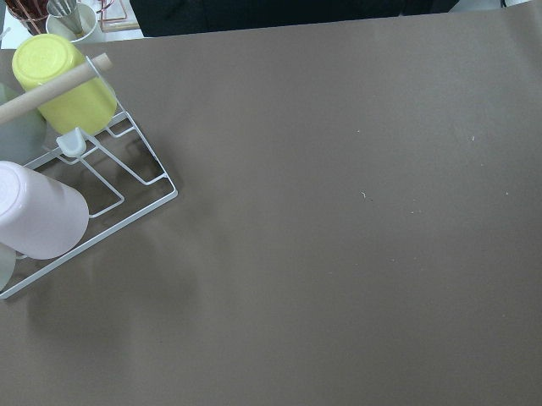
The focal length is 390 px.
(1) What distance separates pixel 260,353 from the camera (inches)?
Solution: approx. 16.5 inches
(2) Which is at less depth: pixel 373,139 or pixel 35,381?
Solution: pixel 35,381
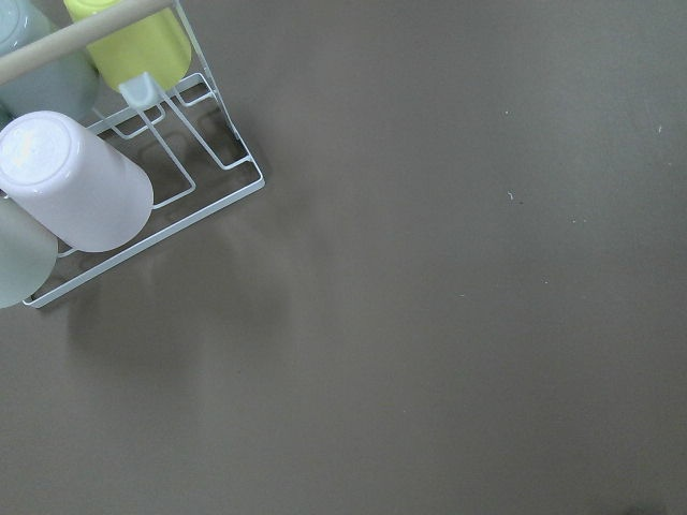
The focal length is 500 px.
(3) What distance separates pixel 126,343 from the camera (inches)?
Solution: approx. 16.5 inches
